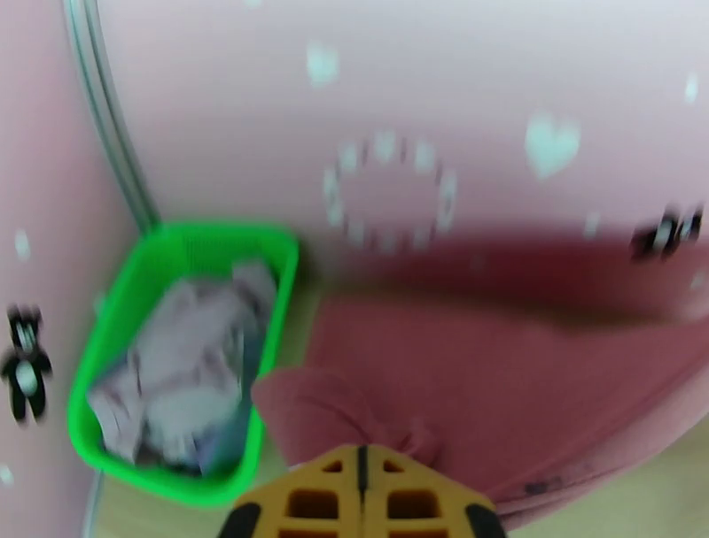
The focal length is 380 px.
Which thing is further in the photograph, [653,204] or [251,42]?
[653,204]

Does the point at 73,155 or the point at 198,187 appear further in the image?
the point at 198,187

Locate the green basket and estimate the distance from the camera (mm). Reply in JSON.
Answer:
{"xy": [115, 310], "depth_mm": 417}

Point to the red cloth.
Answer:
[461,372]

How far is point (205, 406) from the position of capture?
1.154 ft

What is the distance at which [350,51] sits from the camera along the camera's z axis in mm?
319

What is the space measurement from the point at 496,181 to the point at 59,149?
536 mm

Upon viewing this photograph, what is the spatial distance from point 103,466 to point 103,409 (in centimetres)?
7.5

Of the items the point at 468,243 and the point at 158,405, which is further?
the point at 468,243

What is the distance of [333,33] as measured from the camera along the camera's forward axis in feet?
0.998

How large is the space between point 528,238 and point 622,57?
0.279 metres

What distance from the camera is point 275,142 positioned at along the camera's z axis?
0.411m

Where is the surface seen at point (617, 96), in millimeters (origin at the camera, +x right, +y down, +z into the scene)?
(278, -196, 288)

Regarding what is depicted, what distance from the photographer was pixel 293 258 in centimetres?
47.3

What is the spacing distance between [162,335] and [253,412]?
16.3 cm

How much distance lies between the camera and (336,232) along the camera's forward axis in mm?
505

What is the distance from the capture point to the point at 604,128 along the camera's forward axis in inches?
12.68

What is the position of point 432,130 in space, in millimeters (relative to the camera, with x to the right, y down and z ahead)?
(78, -158, 375)

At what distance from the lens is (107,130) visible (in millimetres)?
371
